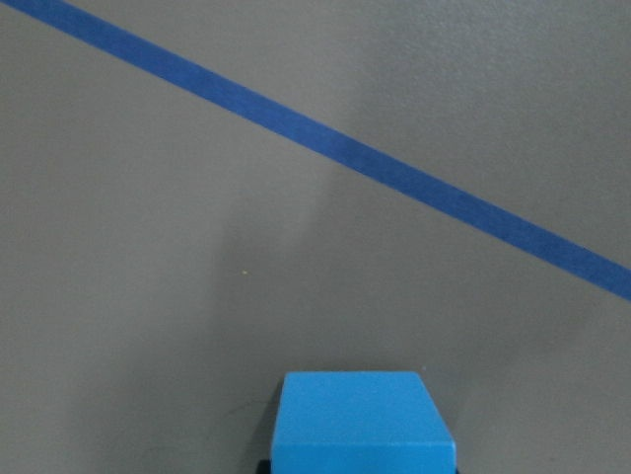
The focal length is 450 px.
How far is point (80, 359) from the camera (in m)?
0.182
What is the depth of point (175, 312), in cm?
17.7
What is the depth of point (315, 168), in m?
0.169
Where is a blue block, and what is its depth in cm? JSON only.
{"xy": [342, 422], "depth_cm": 12.9}
